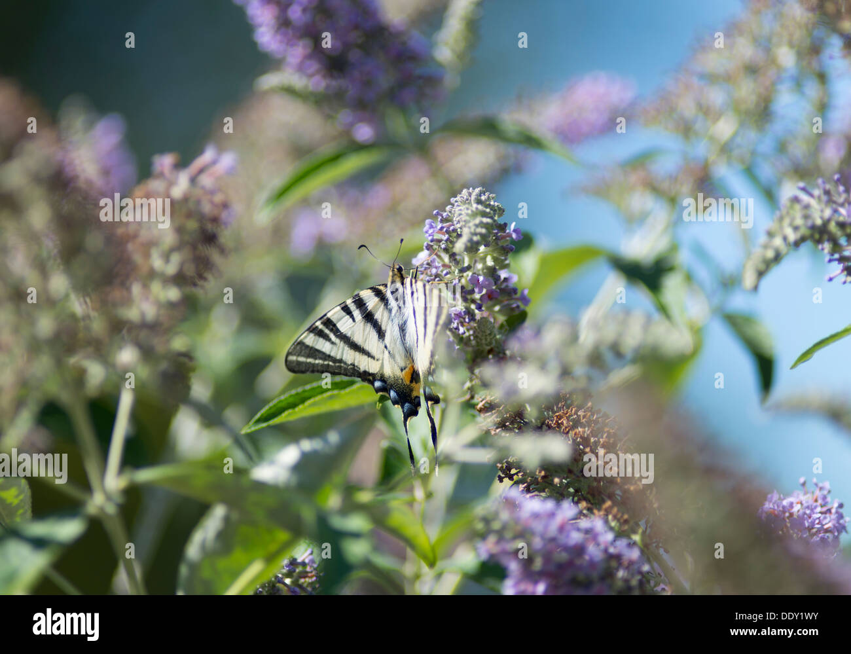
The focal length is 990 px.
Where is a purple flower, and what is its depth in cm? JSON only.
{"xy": [560, 550], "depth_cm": 20.9}
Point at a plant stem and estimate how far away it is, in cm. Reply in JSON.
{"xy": [97, 484], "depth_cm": 24.6}
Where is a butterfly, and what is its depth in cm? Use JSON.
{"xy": [380, 343], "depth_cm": 27.0}
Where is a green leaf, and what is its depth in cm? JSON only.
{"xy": [230, 491], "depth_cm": 23.2}
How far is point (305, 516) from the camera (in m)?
0.23
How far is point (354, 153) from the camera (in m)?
0.35
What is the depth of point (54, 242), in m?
0.23
